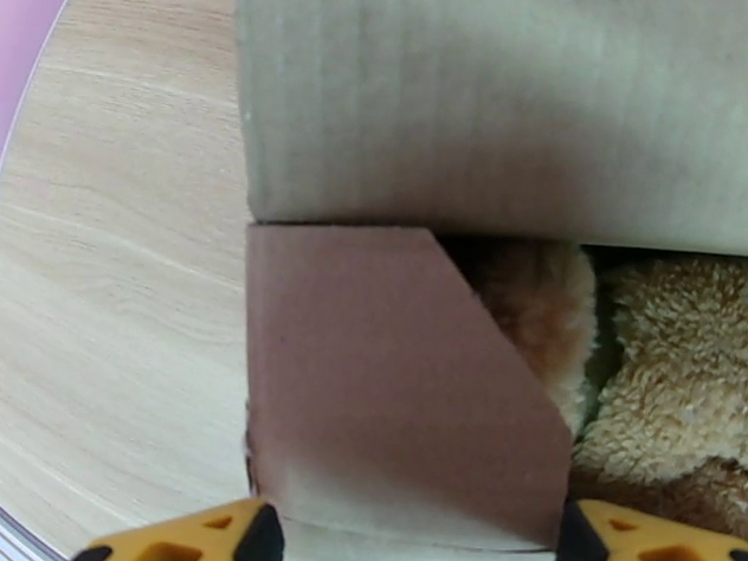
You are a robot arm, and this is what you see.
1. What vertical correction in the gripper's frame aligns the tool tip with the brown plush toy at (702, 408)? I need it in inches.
down: 1.1
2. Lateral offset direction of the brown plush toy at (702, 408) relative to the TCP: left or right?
right
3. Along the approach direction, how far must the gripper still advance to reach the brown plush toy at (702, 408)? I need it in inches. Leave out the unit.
2.2
